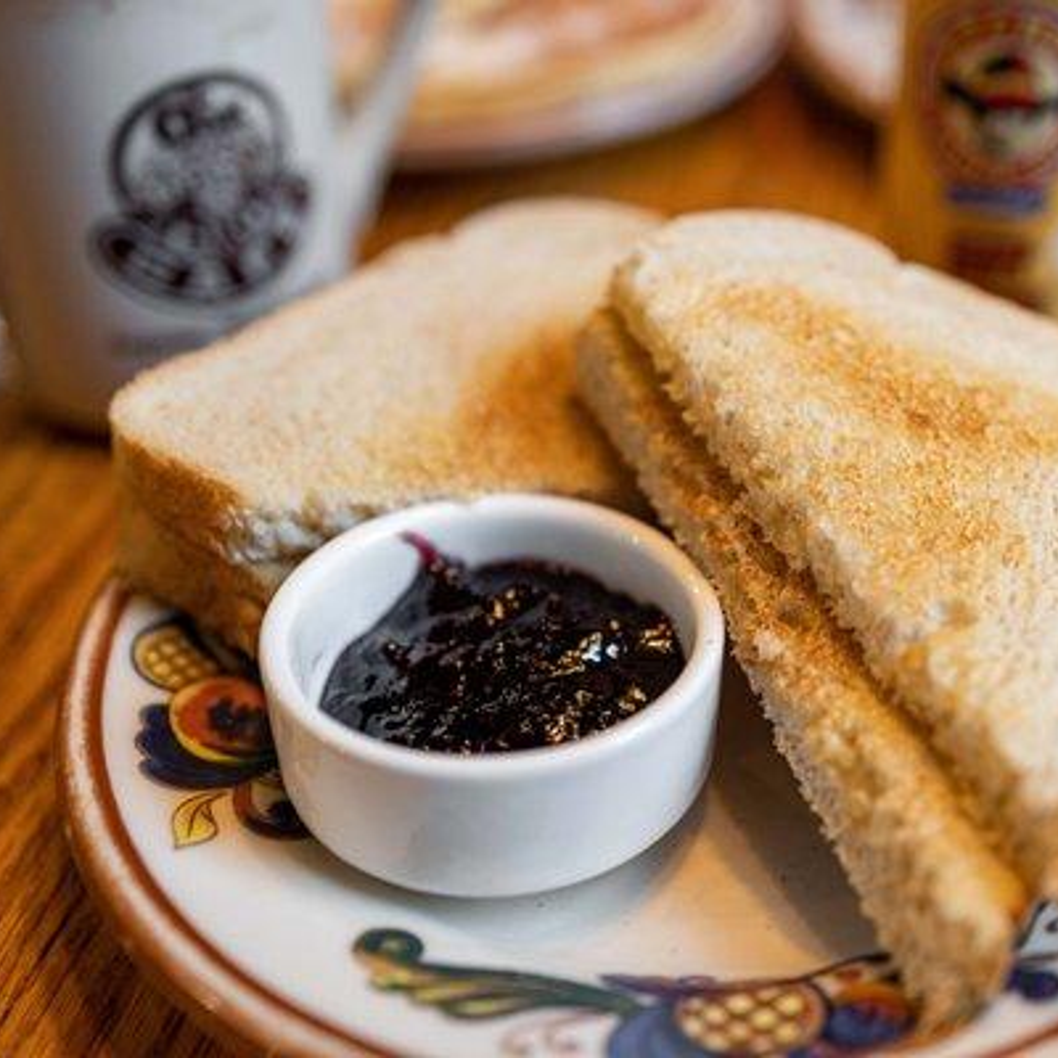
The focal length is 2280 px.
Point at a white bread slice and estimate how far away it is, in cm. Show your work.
Position in the image: (823, 712)
Opposite edges: (591, 326), (993, 993)
Size in the image = √((993 - 591)² + (993 - 326)²) = 779 px
True size ≈ 11.7 cm
Distance = focal length · true size / size in the image = 2280 · 11.7 / 779 = 34.2 cm
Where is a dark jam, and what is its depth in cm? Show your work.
Position in the image: (501, 659)
Opposite edges: (329, 678), (678, 644)
Size in the image = √((678 - 329)² + (678 - 644)²) = 351 px
True size ≈ 5.5 cm
Distance = focal length · true size / size in the image = 2280 · 5.5 / 351 = 35.7 cm
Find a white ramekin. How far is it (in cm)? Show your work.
Position in the image: (514, 786)
Opposite edges: (271, 712), (715, 707)
Size in the image = √((715 - 271)² + (712 - 707)²) = 444 px
True size ≈ 6.8 cm
Distance = focal length · true size / size in the image = 2280 · 6.8 / 444 = 34.9 cm
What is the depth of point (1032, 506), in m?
0.370
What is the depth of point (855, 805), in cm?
34.0
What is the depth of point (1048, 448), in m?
0.385
